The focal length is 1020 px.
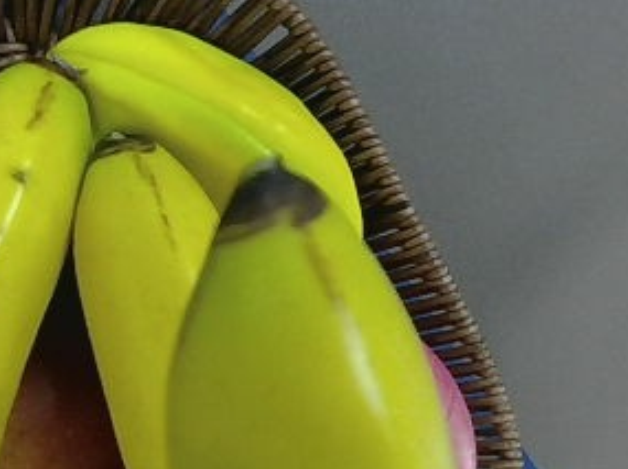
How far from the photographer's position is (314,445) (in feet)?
0.38

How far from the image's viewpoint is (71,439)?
24.8 cm

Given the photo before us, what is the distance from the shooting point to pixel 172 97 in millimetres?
249

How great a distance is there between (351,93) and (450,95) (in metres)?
0.07

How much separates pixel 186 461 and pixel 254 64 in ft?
0.63

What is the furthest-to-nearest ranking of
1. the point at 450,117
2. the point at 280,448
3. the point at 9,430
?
the point at 450,117 > the point at 9,430 > the point at 280,448

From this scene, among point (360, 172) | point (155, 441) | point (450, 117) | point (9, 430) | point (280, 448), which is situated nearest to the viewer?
point (280, 448)

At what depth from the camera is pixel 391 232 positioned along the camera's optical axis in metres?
0.31

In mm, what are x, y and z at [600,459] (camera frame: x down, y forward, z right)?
(86, 391, 109)

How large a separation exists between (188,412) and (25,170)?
115mm

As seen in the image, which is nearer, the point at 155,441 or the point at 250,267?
the point at 250,267

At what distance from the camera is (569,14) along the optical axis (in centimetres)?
37.7

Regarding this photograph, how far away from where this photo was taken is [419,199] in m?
0.36

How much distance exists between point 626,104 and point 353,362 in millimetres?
301

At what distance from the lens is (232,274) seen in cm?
12.4

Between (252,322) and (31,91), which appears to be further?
(31,91)

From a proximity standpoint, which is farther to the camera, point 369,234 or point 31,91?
point 369,234

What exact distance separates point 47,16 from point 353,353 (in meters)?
0.21

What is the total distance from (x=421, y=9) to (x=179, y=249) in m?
0.17

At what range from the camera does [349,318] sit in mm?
119

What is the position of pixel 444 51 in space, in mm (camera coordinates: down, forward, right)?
(-64, 359, 46)

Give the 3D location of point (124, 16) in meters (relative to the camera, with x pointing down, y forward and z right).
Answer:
(-0.064, 0.298, -0.056)

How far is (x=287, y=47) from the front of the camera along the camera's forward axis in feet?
0.98
